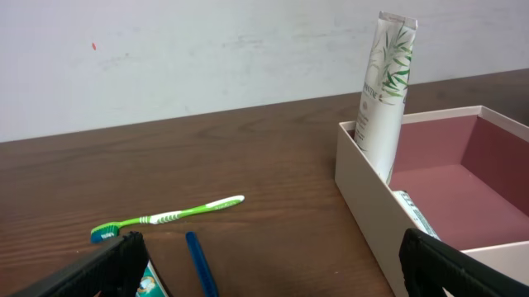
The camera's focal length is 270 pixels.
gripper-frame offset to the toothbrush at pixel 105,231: 7.5 in to the left / 6.0 in down / 6.6 in forward.
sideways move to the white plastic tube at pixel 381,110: 4.3 in to the right.
